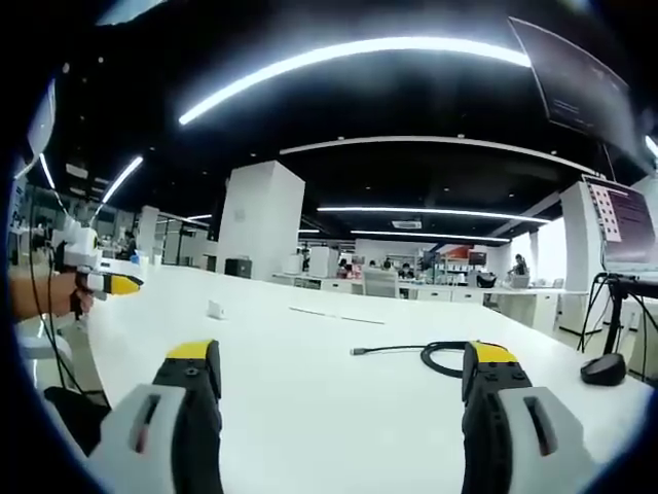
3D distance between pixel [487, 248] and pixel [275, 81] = 658 cm
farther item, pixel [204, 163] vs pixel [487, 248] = Pixel [487, 248]
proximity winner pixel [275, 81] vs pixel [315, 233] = Pixel [275, 81]
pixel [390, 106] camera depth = 213 cm
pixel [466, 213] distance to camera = 470 cm
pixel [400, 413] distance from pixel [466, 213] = 560 cm
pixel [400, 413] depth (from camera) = 16 cm
